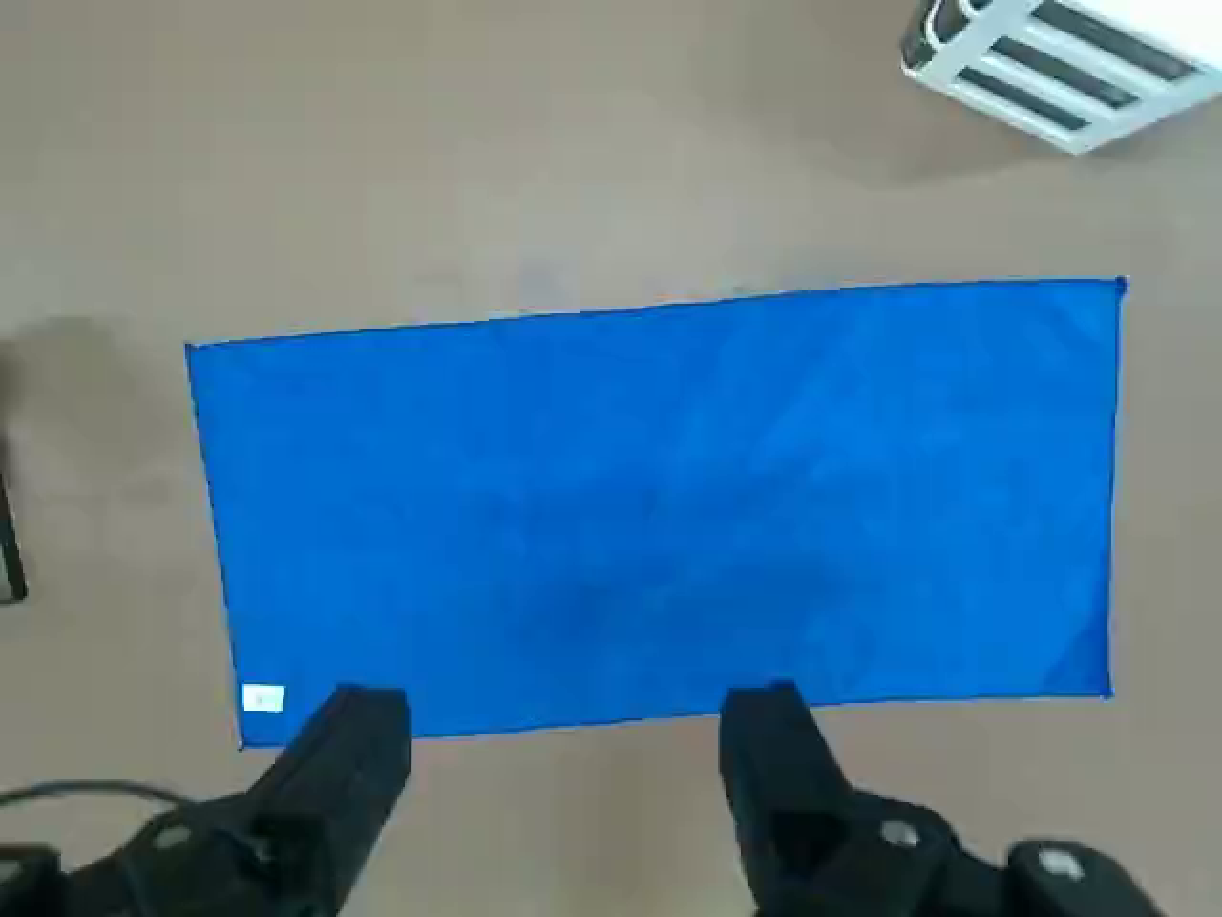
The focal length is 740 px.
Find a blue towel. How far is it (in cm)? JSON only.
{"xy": [600, 516], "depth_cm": 60.1}
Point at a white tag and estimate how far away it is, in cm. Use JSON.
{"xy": [260, 698], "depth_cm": 63.0}
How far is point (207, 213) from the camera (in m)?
0.574
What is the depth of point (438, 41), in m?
0.552
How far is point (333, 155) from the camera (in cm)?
56.6
